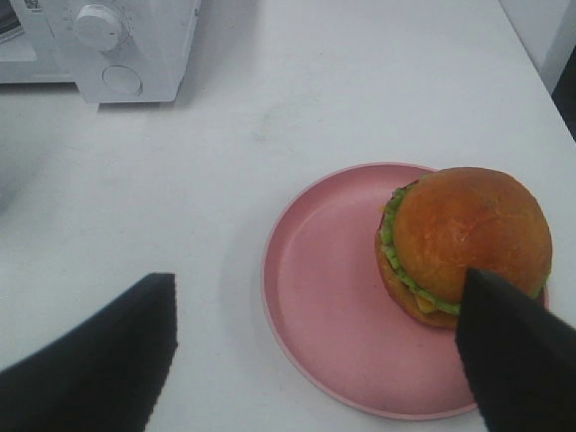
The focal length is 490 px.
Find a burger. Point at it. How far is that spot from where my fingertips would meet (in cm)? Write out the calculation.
Where the fingertips would meet: at (318, 307), depth ≈ 12.0 cm
Burger: at (465, 239), depth ≈ 30.8 cm
Forward = object depth - fingertip depth = 30.8 - 12.0 = 18.8 cm
Right of the fingertips ≈ 9.1 cm
Down from the fingertips ≈ 0.7 cm
Straight-line distance = √(forward² + right² + down²) = √(18.8² + 9.1² + 0.7²) = 20.9 cm
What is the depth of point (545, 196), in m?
0.45
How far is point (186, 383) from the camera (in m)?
0.35
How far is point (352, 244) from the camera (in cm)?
41.1
